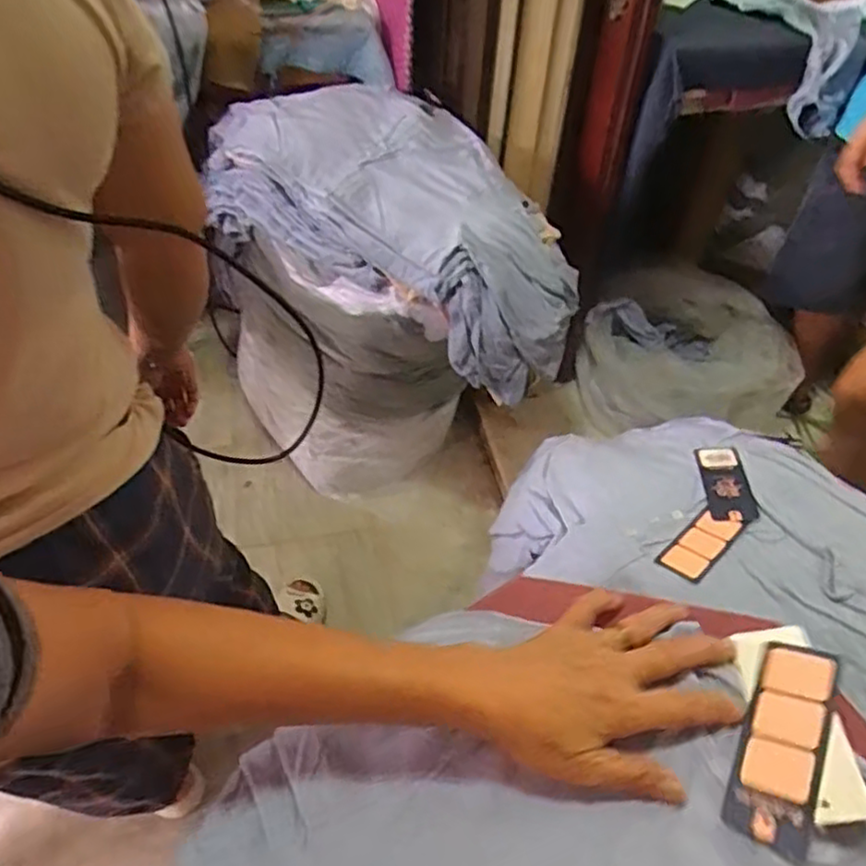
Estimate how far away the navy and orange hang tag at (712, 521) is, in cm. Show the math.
Endpoints: (737, 451), (689, 582)
True size ≈ 13.9 cm
Apparent size = √((737 − 689)² + (582 − 451)²) = 140 px
Focal length ≈ 690 px
Depth = focal length × true size ÷ apparent size = 690 × 13.9 ÷ 140 = 68.5 cm
